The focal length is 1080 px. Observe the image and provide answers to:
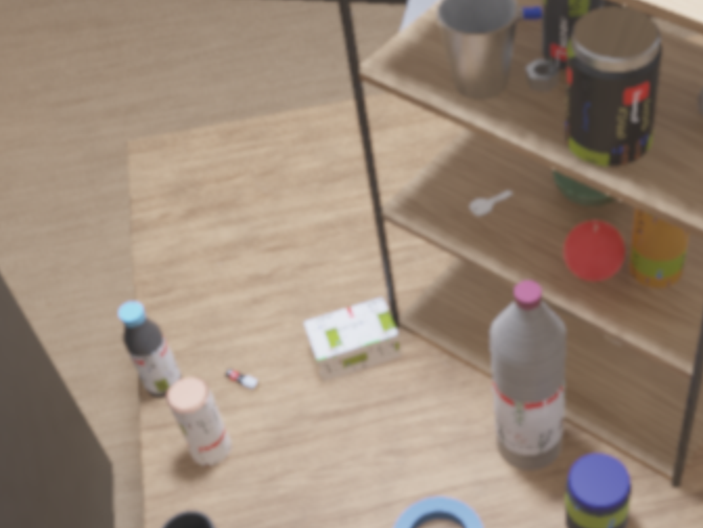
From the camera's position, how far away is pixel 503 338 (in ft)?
3.97

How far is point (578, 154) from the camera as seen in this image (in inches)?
42.26

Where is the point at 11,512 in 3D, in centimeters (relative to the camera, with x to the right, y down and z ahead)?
(-56.1, 41.5, 186.7)

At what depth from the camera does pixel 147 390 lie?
153.4cm

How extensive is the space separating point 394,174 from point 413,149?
0.214 feet

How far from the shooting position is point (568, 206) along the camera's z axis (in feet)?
4.43

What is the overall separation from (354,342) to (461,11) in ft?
1.68

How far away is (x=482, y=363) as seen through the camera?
4.865ft

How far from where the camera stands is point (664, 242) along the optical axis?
1177 millimetres

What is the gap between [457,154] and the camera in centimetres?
143.9

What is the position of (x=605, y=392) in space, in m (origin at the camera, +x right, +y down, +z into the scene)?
(0.343, 0.173, 1.422)

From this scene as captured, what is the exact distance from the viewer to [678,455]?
1.27 meters

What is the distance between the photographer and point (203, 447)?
4.628 feet

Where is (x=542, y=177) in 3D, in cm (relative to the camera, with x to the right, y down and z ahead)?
(25.0, -11.3, 139.1)
